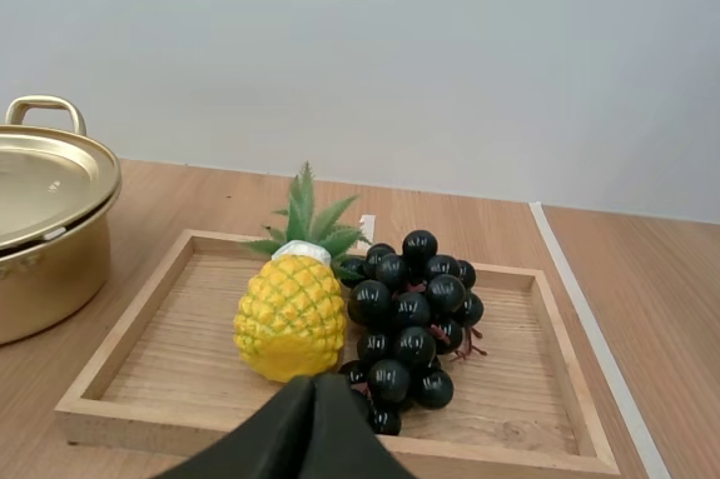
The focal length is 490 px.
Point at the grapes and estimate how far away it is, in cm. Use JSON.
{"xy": [408, 315], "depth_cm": 24.9}
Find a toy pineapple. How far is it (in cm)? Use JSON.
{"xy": [291, 313], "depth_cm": 23.3}
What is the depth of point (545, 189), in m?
0.481
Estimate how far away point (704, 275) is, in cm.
41.0
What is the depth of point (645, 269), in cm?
40.9
